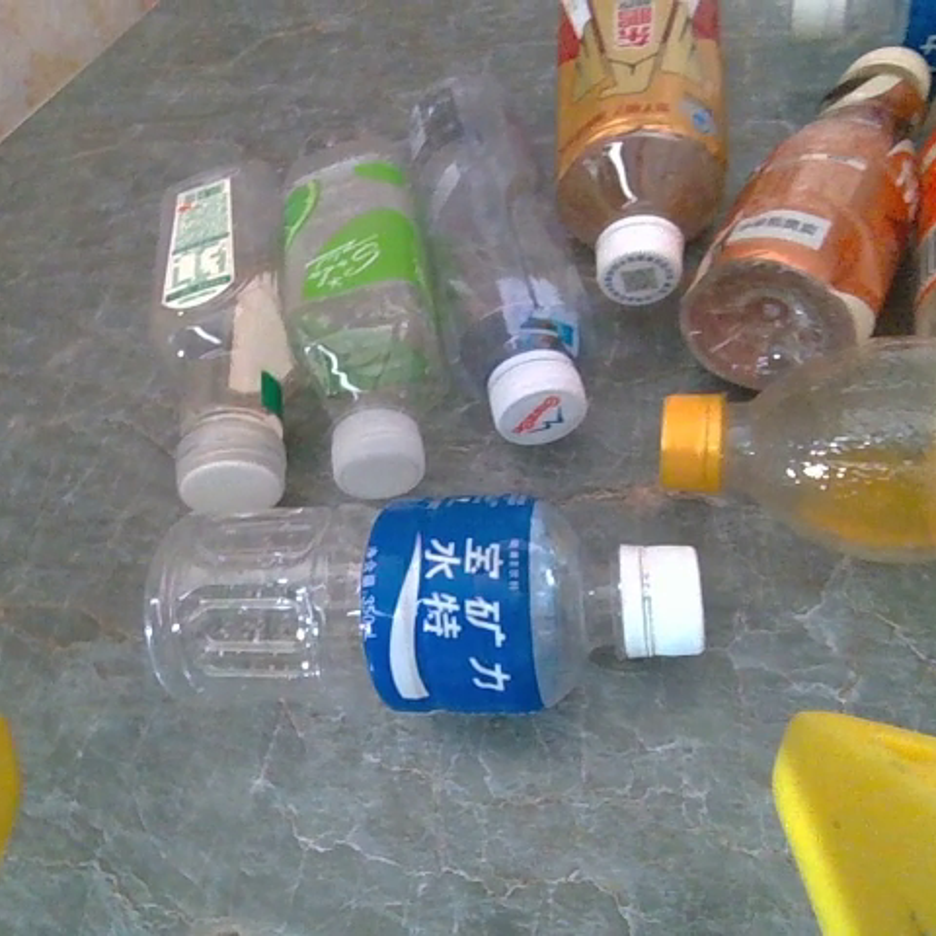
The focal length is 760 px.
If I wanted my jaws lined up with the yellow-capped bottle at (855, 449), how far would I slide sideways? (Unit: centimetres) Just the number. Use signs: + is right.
+12.2
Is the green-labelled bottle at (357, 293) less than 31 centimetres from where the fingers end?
Yes
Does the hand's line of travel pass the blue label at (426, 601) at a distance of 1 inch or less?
No
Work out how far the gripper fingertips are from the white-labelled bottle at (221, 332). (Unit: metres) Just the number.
0.230
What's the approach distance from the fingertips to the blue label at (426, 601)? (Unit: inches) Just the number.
3.8
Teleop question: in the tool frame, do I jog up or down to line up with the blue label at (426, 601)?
down
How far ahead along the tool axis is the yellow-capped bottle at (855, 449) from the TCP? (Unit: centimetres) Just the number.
11.3
